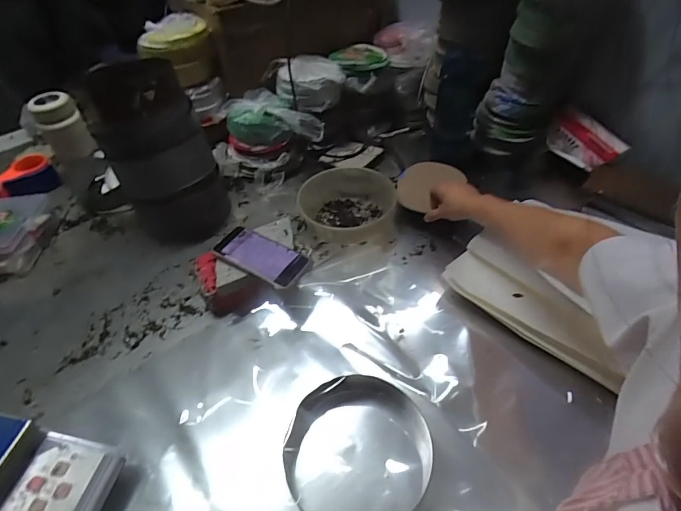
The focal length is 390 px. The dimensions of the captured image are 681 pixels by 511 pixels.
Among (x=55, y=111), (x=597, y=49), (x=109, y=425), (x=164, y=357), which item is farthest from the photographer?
(x=55, y=111)

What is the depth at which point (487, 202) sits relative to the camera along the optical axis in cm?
63.3

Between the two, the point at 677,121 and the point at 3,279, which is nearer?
the point at 677,121

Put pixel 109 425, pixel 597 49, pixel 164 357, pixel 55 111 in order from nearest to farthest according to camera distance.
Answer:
pixel 109 425 < pixel 164 357 < pixel 597 49 < pixel 55 111

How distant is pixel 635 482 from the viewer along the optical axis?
247 millimetres

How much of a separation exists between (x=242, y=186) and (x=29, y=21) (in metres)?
1.081

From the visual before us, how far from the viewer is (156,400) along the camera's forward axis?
0.604m

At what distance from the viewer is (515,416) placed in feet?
1.894

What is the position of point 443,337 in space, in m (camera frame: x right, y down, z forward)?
(0.169, 0.135, 0.645)

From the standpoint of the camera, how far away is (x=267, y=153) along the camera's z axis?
0.940 metres

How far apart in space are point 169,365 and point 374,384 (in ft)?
1.107

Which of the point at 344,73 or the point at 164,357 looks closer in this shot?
the point at 164,357

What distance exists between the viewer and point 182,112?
769 millimetres

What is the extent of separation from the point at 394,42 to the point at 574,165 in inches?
20.38

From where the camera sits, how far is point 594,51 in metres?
0.744

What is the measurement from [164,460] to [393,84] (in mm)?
937

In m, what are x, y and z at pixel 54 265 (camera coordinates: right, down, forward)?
(-0.593, 0.022, 0.818)

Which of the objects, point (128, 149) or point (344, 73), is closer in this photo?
point (128, 149)

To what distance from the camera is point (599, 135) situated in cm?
83.6

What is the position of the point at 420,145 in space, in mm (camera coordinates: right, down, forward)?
(204, -282, 1009)

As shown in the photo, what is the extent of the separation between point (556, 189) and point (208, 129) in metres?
0.799

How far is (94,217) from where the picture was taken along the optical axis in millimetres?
919

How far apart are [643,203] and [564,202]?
0.131 meters
